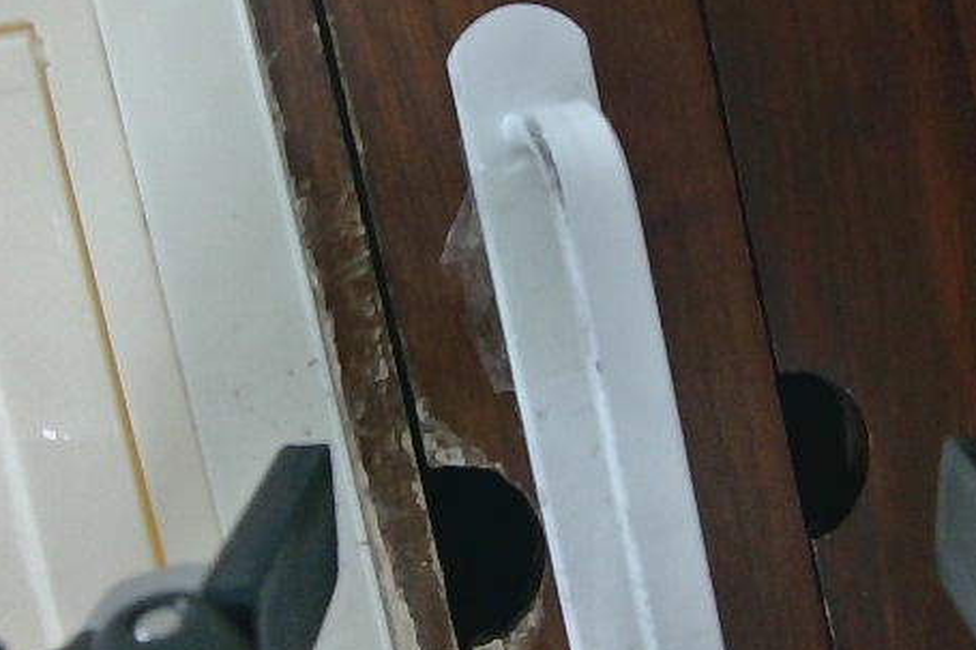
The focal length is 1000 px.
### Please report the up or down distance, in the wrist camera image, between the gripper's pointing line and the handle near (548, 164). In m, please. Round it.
up 0.04

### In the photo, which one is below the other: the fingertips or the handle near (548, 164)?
the fingertips

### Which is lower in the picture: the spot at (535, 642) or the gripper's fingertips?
the spot at (535, 642)

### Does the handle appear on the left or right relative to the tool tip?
left

